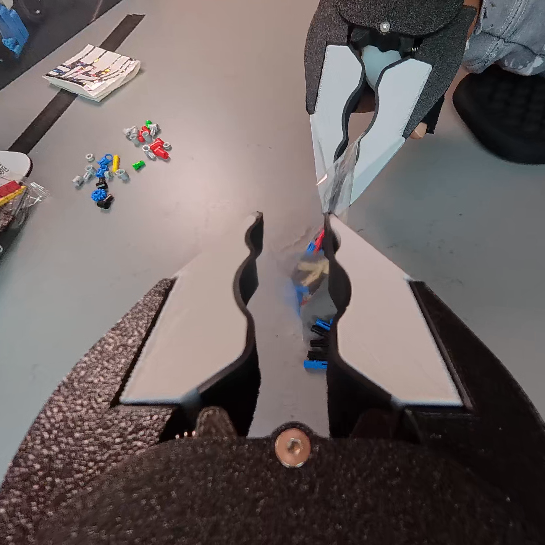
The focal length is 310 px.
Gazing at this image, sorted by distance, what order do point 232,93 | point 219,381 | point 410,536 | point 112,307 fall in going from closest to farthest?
point 410,536 < point 219,381 < point 112,307 < point 232,93

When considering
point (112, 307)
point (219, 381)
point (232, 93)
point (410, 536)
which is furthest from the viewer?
point (232, 93)

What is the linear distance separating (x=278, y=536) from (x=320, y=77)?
0.21 m

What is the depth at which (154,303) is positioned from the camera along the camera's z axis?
9.0cm

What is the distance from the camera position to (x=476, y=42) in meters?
0.21

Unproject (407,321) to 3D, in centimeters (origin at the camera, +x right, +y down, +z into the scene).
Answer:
(3.6, 1.3, 8.0)

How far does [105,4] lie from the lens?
485 mm

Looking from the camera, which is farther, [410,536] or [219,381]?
[219,381]

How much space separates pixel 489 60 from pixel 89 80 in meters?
0.44

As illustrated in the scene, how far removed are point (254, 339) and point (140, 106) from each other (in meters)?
0.40

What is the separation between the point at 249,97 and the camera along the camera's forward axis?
351 millimetres

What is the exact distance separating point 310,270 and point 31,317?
0.23 m

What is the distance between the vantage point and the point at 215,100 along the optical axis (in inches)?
14.06

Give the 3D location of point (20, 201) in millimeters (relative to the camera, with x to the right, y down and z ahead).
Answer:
(-237, -69, 310)

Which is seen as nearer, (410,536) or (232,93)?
(410,536)

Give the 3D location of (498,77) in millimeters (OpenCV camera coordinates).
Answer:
(222, -191, 270)

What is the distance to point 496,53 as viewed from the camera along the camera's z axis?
8.59 inches

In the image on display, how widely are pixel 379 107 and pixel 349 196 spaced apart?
0.06 metres

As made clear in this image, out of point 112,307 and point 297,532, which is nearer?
point 297,532

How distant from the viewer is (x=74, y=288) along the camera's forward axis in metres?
0.27

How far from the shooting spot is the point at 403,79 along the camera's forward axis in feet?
0.54

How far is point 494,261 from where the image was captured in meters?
0.23

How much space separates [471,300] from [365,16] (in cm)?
19.8
